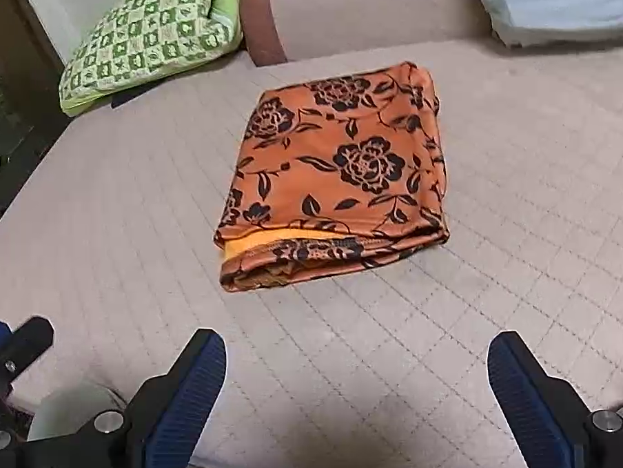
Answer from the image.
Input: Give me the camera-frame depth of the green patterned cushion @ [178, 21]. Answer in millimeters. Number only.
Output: 765
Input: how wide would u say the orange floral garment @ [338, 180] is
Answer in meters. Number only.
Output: 0.229
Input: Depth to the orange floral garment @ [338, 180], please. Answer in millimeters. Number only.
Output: 435
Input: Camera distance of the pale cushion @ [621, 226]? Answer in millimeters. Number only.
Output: 351
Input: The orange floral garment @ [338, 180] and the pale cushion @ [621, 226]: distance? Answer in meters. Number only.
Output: 0.292
